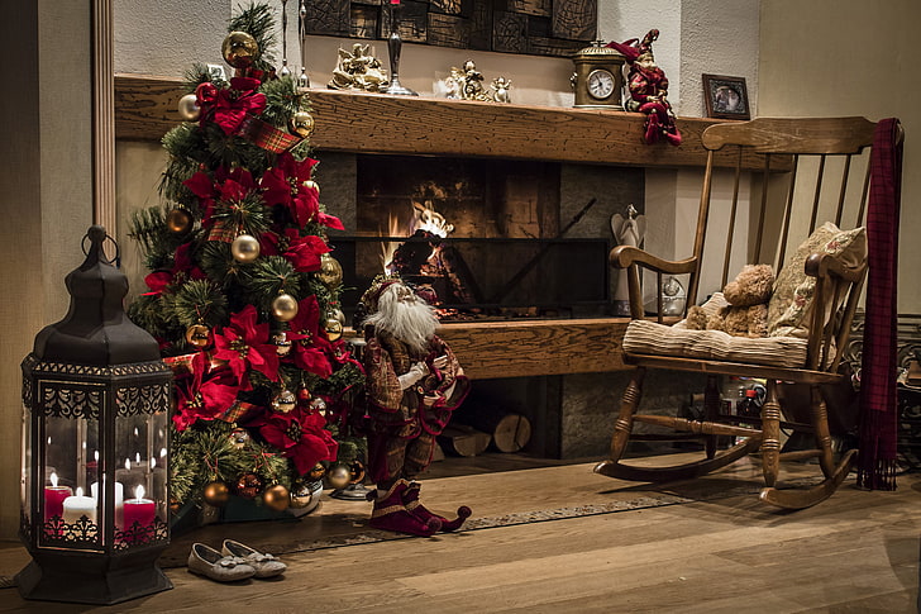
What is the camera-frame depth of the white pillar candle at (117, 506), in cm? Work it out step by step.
Edges: (117, 481), (117, 527)
True size parallel to the image plane ≈ 9.3 cm
Size in the image = 527 - 481 = 46 px
Focal length ≈ 1040 px
Distance = focal length · true size / size in the image = 1040 · 9.3 / 46 = 210.3 cm
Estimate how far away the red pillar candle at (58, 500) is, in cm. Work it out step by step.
Edges: (55, 472), (47, 521)
True size parallel to the image plane ≈ 9.8 cm
Size in the image = √((55 - 47)² + (521 - 472)²) = 50 px
Distance = focal length · true size / size in the image = 1040 · 9.8 / 50 = 203.8 cm
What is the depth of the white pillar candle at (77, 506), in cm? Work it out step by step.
Edges: (79, 487), (79, 520)
True size parallel to the image plane ≈ 6.3 cm
Size in the image = 520 - 487 = 33 px
Distance = focal length · true size / size in the image = 1040 · 6.3 / 33 = 198.5 cm
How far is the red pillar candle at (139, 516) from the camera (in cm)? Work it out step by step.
Edges: (138, 484), (138, 541)
True size parallel to the image plane ≈ 11.3 cm
Size in the image = 541 - 484 = 57 px
Distance = focal length · true size / size in the image = 1040 · 11.3 / 57 = 206.2 cm
